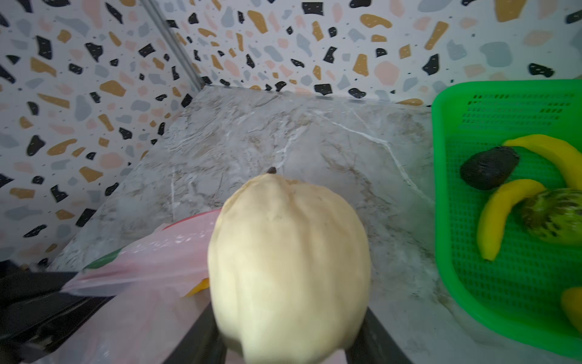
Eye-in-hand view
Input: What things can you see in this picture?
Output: There is a pale rounded object held in dark gripper fingers, a pink and white plastic bag, and a green tray with yellow and dark green items that look like fruit, all on a marbled grey surface.
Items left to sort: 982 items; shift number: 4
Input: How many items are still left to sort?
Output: 982 items
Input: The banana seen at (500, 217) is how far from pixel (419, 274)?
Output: 5.5 in.
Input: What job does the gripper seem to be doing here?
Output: It seems to be moving produce-like items between a plastic bag and a tray, though the direction isn't clear.
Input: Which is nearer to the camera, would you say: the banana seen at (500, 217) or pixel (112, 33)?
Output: The banana seen at (500, 217).
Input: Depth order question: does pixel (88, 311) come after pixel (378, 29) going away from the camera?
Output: No.
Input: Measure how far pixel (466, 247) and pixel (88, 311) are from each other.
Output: 19.3 in.
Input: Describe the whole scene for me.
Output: A pale, rounded object is held close to the camera above a grey marbled surface, with a pink and white plastic bag behind it on the left. On the right is a green tray holding yellow, banana-shaped items, a dark oval item and a mottled green one. The walls behind have a speckled pattern of orange, black, pink and grey patches on white.
